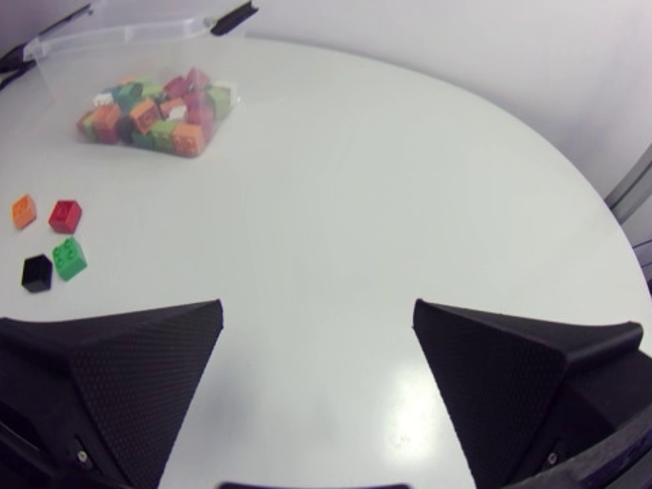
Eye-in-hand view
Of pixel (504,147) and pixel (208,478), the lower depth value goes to pixel (208,478).
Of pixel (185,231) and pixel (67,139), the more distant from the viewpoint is pixel (67,139).
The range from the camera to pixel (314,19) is 20 inches.
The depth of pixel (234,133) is 15 inches.
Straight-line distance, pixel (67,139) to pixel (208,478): 19 inches.
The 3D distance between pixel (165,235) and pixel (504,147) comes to 21 inches.
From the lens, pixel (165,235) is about 11 inches away.
